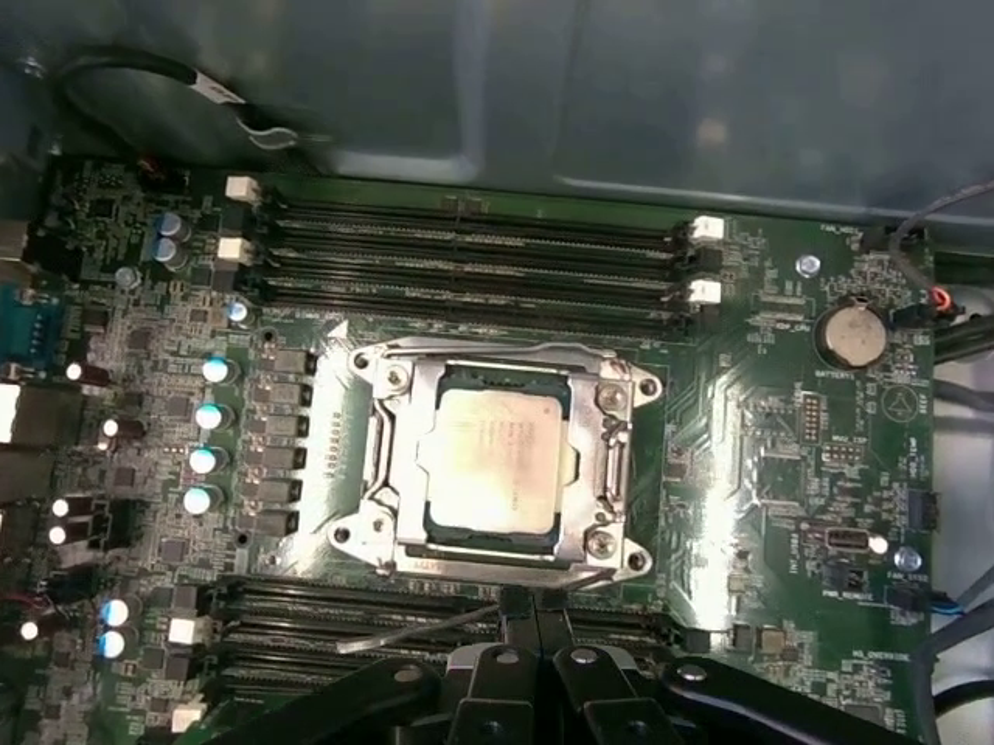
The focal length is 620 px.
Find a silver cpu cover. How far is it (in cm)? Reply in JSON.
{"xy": [494, 481], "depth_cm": 19.1}
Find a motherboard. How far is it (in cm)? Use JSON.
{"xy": [312, 412], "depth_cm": 20.0}
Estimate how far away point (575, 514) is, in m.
0.191
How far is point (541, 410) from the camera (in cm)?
19.3
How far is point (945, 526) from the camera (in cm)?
21.1
